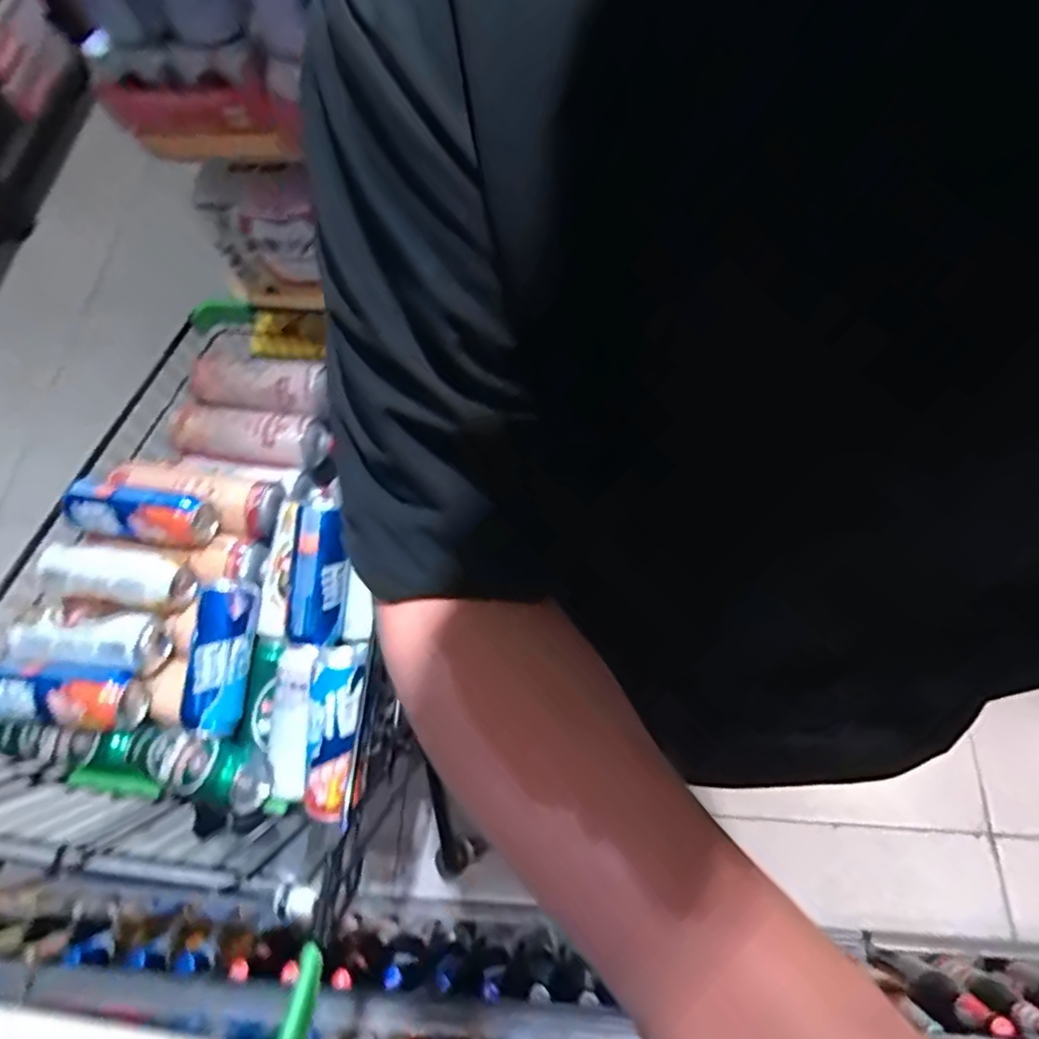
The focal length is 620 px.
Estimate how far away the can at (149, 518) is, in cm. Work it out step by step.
Edge pixels: (61, 504), (219, 525)
Physical size ≈ 19.6 cm
Apparent size = √((219 − 61)² + (525 − 504)²) = 159 px
Distance from the camera = focal length × physical size ÷ apparent size = 620 × 19.6 ÷ 159 = 76.4 cm
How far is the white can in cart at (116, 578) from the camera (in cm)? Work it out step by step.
Edge pixels: (37, 563), (196, 588)
Physical size ≈ 19.2 cm
Apparent size = √((196 − 37)² + (588 − 563)²) = 161 px
Distance from the camera = focal length × physical size ÷ apparent size = 620 × 19.2 ÷ 161 = 73.9 cm
